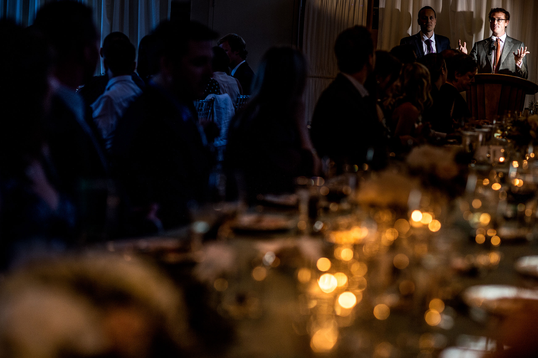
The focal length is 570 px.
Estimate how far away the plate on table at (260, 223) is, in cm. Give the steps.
Edges: (232, 222), (295, 222)
Real size ≈ 20.9 cm
Size in pixels = 295 - 232 = 63 px
Distance from the camera = focal length × real size / size in pixels = 570 × 20.9 / 63 = 189.1 cm
